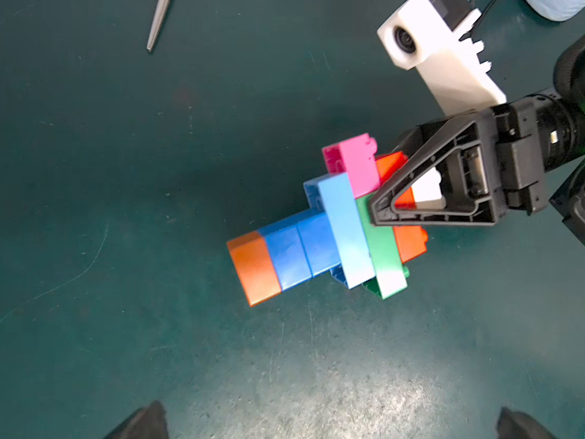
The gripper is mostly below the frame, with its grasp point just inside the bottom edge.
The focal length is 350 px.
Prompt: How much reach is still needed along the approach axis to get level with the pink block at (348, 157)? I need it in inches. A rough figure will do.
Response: 5 in

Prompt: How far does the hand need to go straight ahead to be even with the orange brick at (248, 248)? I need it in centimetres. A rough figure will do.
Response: 10 cm

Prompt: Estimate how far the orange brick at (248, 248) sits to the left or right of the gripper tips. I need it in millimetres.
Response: 44 mm to the left

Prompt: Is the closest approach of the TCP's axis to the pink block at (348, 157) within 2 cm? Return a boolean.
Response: false

